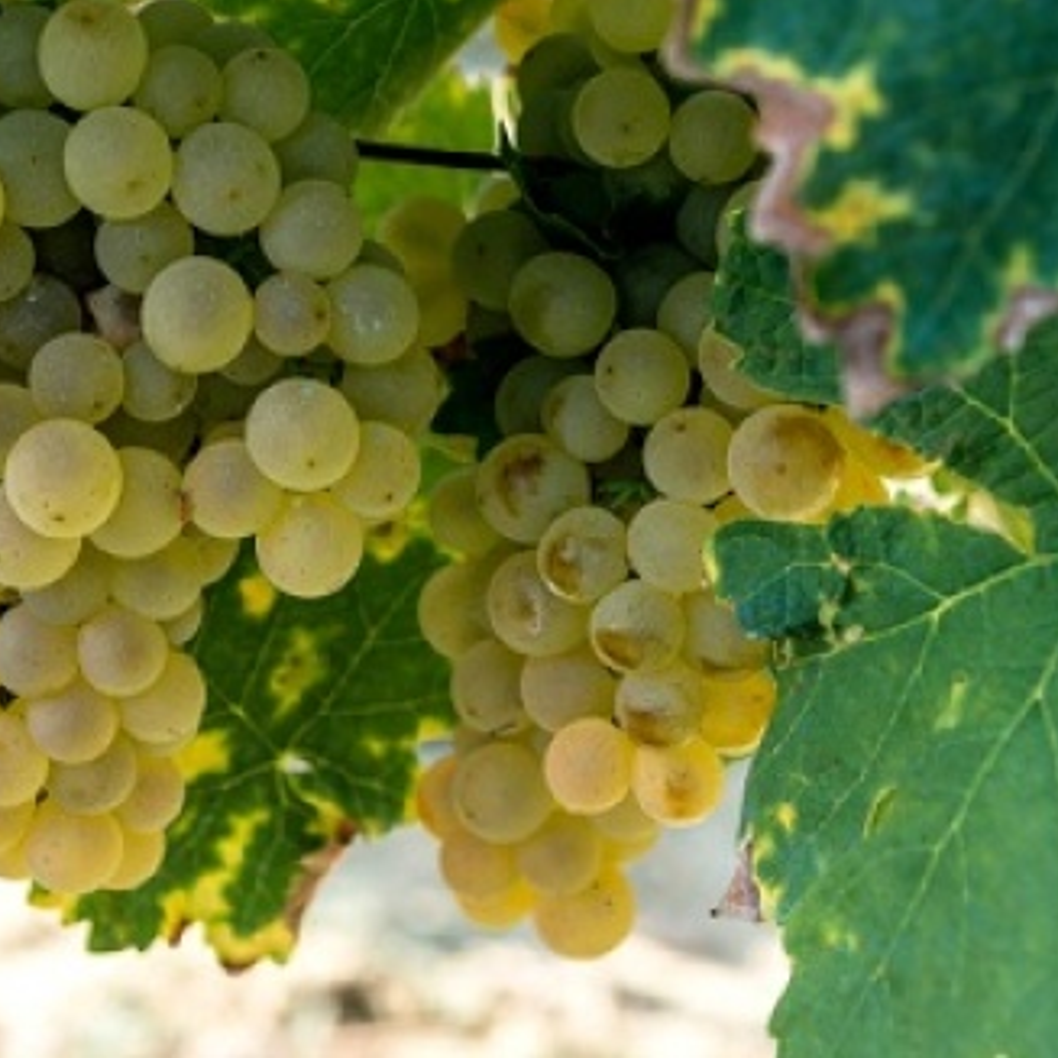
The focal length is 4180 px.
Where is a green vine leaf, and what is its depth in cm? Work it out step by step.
Location: (289, 755)
Edges: (169, 939), (415, 541)
Span in pixels = sqrt((415 - 169)^2 + (939 - 541)^2) = 468 px
Actual span ≈ 6.8 cm
Distance from the camera = focal length * actual span / span in pixels = 4180 * 6.8 / 468 = 60.7 cm
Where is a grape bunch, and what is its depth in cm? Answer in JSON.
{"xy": [603, 490], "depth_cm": 54.8}
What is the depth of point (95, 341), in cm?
52.5
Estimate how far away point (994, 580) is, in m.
0.507
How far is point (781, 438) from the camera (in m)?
0.521
